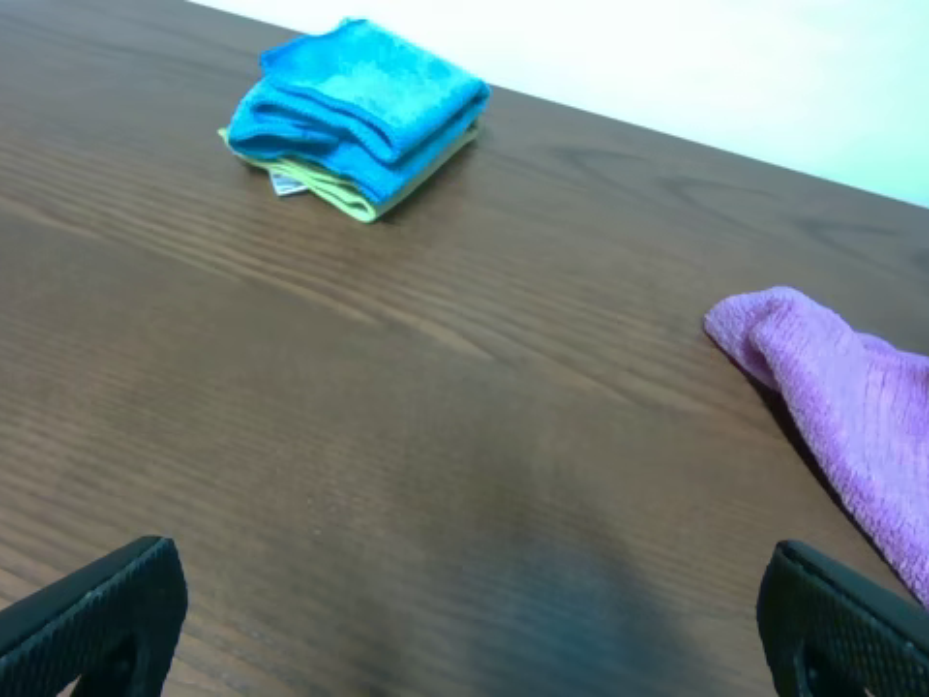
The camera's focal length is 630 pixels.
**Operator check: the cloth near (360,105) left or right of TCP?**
I'd say left.

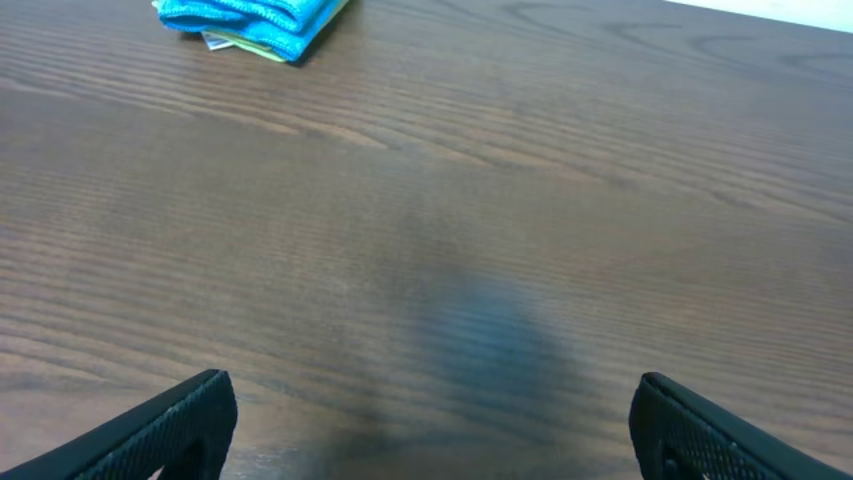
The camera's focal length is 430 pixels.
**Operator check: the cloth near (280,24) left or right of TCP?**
I'd say left.

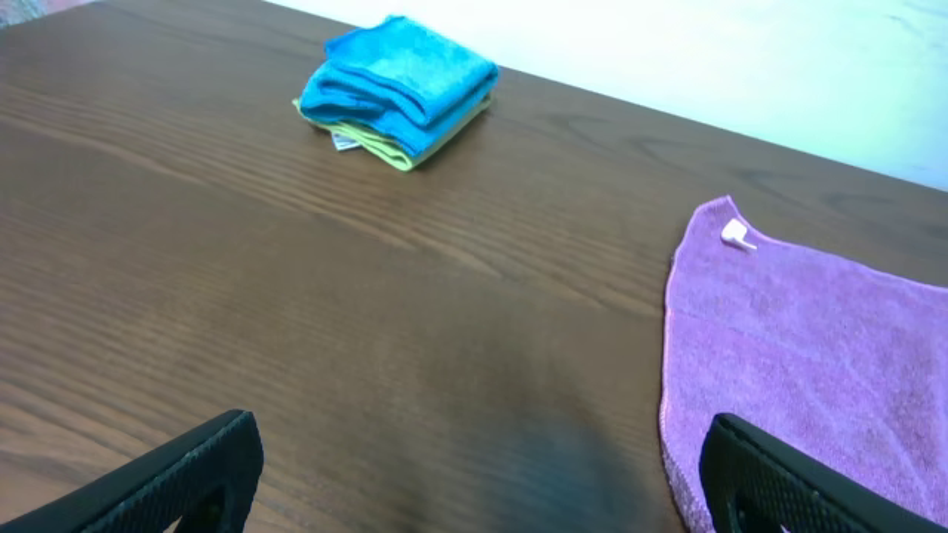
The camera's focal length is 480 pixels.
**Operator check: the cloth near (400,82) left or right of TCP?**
I'd say left.

